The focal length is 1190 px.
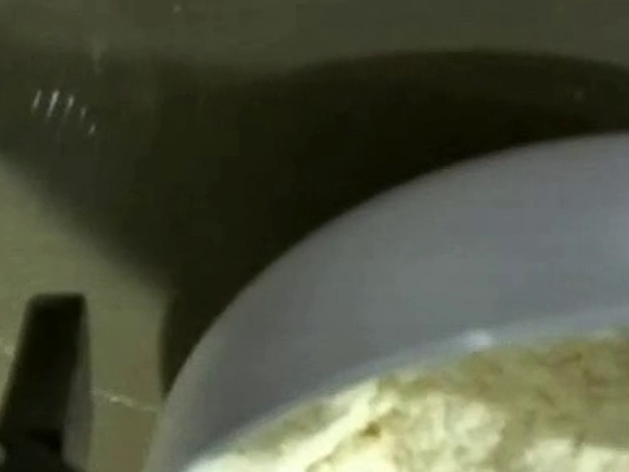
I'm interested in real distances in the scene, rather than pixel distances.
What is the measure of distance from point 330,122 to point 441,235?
0.055m

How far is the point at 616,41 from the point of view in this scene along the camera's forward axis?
0.196m

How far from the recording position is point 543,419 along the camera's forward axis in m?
0.170

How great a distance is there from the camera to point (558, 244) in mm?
149

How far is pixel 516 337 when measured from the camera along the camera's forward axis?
141 millimetres

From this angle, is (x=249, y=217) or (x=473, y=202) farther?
(x=249, y=217)

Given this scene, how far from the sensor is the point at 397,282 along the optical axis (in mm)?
154

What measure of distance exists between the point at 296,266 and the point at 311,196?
47 millimetres

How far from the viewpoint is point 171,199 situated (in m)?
0.221

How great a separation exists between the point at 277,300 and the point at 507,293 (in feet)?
0.122

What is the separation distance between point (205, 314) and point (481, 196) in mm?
94

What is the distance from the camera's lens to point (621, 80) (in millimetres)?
201

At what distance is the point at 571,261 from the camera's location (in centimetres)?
14.6

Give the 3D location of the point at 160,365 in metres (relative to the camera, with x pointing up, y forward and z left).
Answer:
(-0.028, 0.253, 0.033)

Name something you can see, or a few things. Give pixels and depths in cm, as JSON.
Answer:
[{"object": "bowl", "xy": [595, 228], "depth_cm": 15.1}]

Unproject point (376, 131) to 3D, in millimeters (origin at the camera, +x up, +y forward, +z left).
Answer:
(18, 209, -10)
